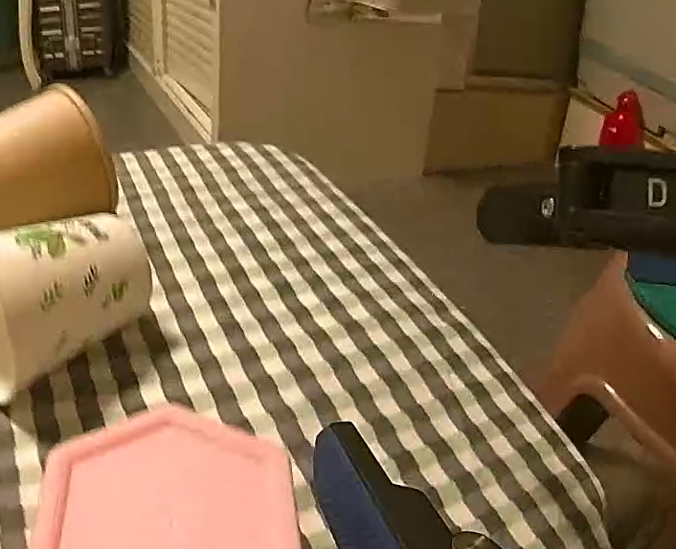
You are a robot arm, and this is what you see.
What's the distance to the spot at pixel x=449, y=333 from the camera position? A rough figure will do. Its depth is about 30 centimetres.
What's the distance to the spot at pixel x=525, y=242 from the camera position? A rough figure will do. Its depth is about 18 centimetres.
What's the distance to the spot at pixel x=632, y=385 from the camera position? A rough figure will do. Its depth is about 44 centimetres.
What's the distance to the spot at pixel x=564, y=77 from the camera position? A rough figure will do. Its depth is about 178 centimetres.
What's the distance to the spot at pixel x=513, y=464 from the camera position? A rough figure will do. Its depth is about 24 centimetres.
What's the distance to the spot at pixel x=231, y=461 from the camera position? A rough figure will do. Its depth is about 11 centimetres.
